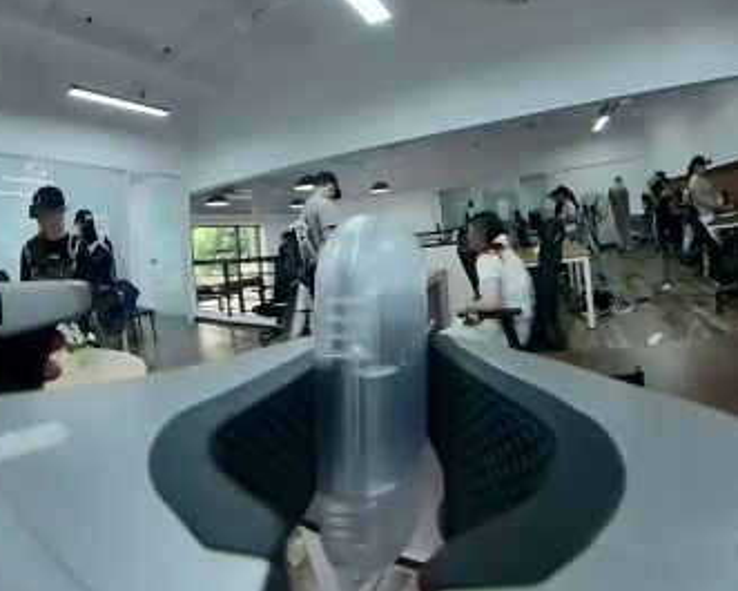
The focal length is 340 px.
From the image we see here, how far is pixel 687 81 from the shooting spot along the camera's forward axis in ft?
6.00

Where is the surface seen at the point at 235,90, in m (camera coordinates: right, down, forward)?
(-2.053, -2.852, 4.153)

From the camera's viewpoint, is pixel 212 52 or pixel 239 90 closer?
pixel 212 52

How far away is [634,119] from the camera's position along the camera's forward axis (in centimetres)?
356.9

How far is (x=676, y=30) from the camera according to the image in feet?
5.58

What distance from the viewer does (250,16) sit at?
6.244ft

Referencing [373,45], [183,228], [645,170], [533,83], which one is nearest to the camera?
[533,83]

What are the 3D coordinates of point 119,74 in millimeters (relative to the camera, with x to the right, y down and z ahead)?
(-3464, -2618, 3307)

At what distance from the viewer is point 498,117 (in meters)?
2.73

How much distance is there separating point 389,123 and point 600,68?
222.7 centimetres

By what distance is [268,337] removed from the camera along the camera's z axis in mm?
4077

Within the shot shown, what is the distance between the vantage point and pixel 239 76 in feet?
13.38

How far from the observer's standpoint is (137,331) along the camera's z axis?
4321mm

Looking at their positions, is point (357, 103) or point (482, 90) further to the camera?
point (357, 103)

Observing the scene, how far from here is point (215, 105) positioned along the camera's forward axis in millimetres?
4417

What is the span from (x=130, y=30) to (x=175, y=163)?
231.1 centimetres

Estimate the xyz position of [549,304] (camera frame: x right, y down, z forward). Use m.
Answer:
(1.007, 0.096, 1.812)

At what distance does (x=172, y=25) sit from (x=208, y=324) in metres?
4.11

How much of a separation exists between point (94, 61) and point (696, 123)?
325.24 inches

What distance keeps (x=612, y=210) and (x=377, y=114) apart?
3.82 meters

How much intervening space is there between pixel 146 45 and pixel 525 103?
4.47 meters

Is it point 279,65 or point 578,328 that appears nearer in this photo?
point 578,328

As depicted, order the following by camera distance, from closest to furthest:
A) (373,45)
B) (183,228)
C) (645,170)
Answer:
(373,45)
(645,170)
(183,228)
